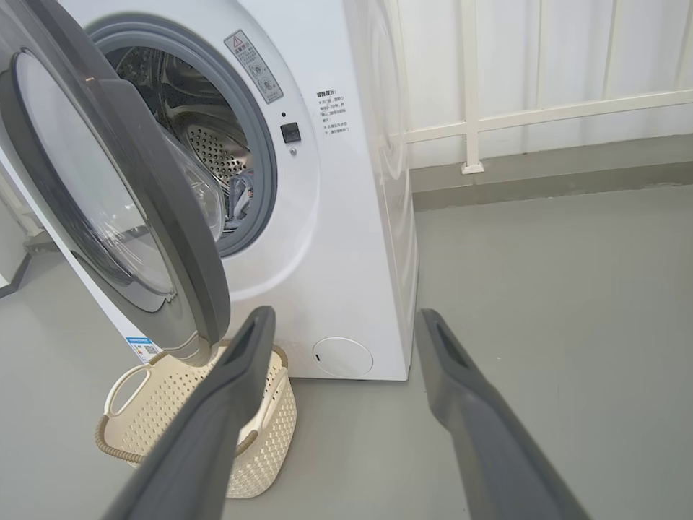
- camera-to-spot at pixel <264, 297> distance (mm): 554
- closest to lens, the spot at pixel <682, 222> or the spot at pixel <655, 337>: spot at pixel <655, 337>
- measured depth of the spot at pixel <289, 29> (mm): 348
- the spot at pixel <51, 220> to the spot at pixel <58, 470> dist (mm): 465
- the spot at pixel <606, 40> → the spot at pixel <682, 222> length (mm): 523
- estimated depth of the spot at pixel <51, 220> (mm): 507
- the spot at pixel <606, 40>/the spot at pixel <58, 470> farther from lens: spot at pixel <606, 40>
- Euclidean the spot at pixel <655, 337>–the spot at pixel <264, 297> (mm): 650
